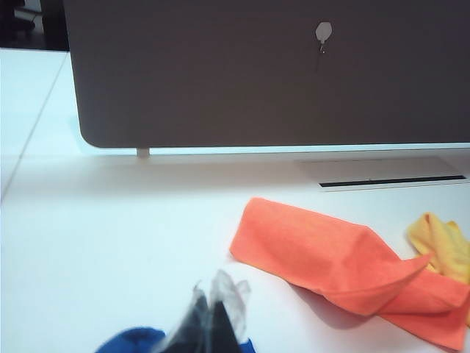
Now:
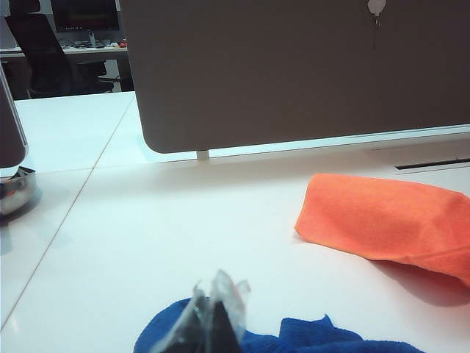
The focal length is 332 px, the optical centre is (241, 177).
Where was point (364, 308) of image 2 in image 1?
[281, 331]
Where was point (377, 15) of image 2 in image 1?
[322, 42]
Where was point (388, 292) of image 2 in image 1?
[301, 315]
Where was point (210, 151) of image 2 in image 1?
[151, 149]
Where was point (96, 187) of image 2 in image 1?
[25, 183]
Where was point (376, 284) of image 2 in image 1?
[292, 307]
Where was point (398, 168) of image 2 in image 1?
[322, 185]
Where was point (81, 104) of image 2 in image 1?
[1, 62]
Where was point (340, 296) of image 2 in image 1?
[262, 319]
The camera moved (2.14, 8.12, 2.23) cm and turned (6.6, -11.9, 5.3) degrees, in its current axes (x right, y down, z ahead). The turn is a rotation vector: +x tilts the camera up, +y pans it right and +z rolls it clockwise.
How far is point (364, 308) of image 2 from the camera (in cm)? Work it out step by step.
In image 1: (281, 331)
Lens distortion: small
With the camera's turn undone = (281, 331) rotated by (-6.6, 11.9, -5.3) degrees = (377, 382)
Shift in y = 382 - 308 = 74 px
Pixels from centre = 382 - 177 = 205 px
Depth = (focal length * move down - pixels from centre * move ahead) / shift = (332 * 8.12 - 205 * 2.23) / 74 = (2695.84 - 457.15) / 74 = 2238.69 / 74 = 30.3 cm
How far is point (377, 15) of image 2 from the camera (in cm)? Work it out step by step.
In image 1: (322, 42)
Lens distortion: small
With the camera's turn undone = (322, 42) rotated by (-6.6, 11.9, -5.3) degrees = (383, 67)
Shift in y = 67 - 15 = 52 px
Pixels from centre = 67 - 177 = -110 px
Depth = (focal length * move down - pixels from centre * move ahead) / shift = (332 * 8.12 - (-110) * 2.23) / 52 = (2695.84 - (-245.3)) / 52 = 2941.14 / 52 = 56.6 cm
